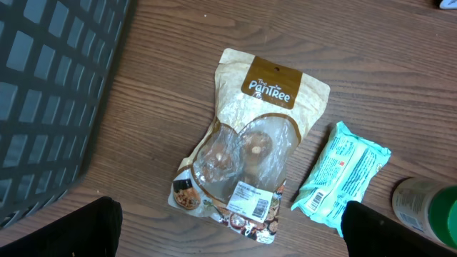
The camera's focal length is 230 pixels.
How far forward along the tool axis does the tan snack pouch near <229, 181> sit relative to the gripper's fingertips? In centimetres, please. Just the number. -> 15.6
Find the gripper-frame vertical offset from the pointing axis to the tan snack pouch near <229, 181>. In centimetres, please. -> down by 11.0
